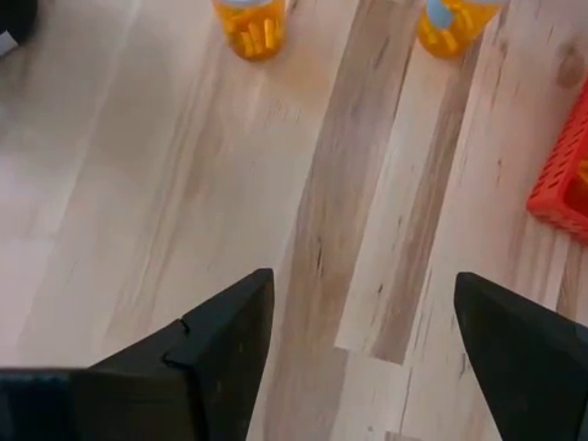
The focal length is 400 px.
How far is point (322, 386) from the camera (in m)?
0.236
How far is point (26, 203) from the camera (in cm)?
23.5
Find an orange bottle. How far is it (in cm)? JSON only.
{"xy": [264, 37], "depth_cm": 25.0}
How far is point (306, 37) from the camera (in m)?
0.260
